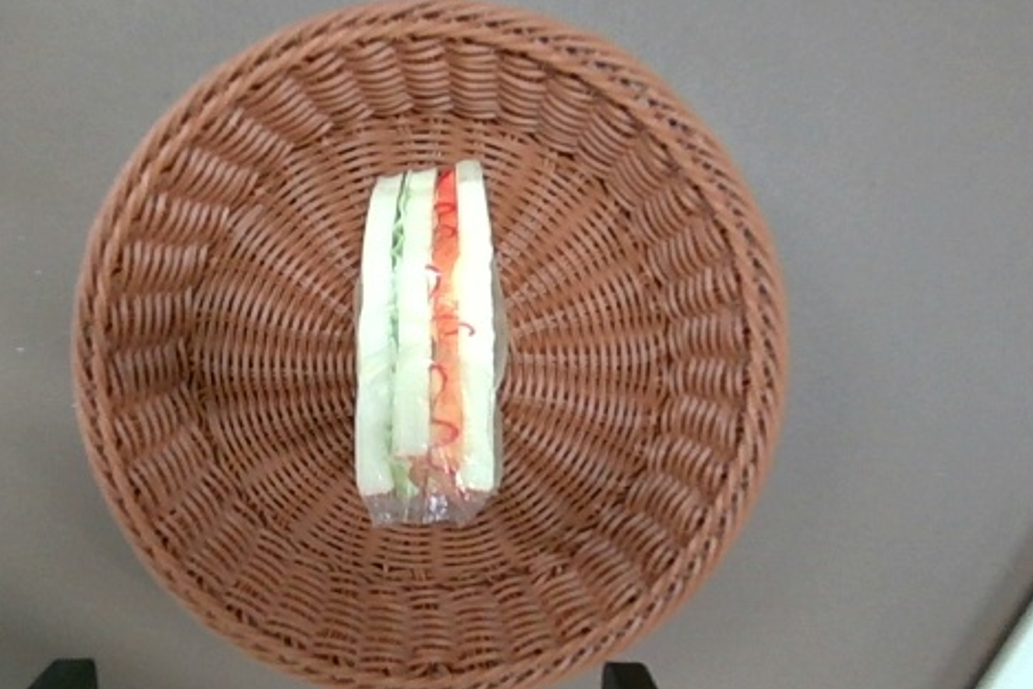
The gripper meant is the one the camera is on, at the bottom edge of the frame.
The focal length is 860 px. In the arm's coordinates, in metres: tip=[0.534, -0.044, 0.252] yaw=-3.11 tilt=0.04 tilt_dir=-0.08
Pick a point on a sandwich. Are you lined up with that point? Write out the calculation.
Sandwich: at (430, 351)
Spot straight below the gripper: (393, 504)
Gap right in the picture ≈ 0.012 m
Gap up in the picture ≈ 0.048 m
Picture right, in the arm's axes = (cos(yaw), sin(yaw)) = (cos(-3.11), sin(-3.11)) = (-1.000, -0.032)
Picture up, in the arm's axes = (-sin(yaw), cos(yaw)) = (0.032, -1.000)
Move = gap right × picture right + gap up × picture up = 0.012 × (-1.000, -0.032) + 0.048 × (0.032, -1.000) = (-0.010, -0.048) m
Target = tip + move = (0.534, -0.044) + (-0.010, -0.048) = (0.524, -0.092) m
Length of the move = √((-0.010)² + (-0.048)²) = 0.049 m
Lined up (within 0.02 m)? 0.049 ≥ 0.02, so no
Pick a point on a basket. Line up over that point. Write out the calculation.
Basket: at (635, 522)
Spot straight below the gripper: (393, 504)
Gap right in the picture ≈ 0.103 m
Gap up in the picture ≈ -0.040 m
Picture right, in the arm's axes = (cos(yaw), sin(yaw)) = (cos(-3.11), sin(-3.11)) = (-1.000, -0.032)
Picture up, in the arm's axes = (-sin(yaw), cos(yaw)) = (0.032, -1.000)
Move = gap right × picture right + gap up × picture up = 0.103 × (-1.000, -0.032) + (-0.040) × (0.032, -1.000) = (-0.104, 0.037) m
Target = tip + move = (0.534, -0.044) + (-0.104, 0.037) = (0.430, -0.007) m
Length of the move = √((-0.104)² + 0.037²) = 0.110 m
Lined up before moving (within 0.02 m)? 0.110 ≥ 0.02, so no
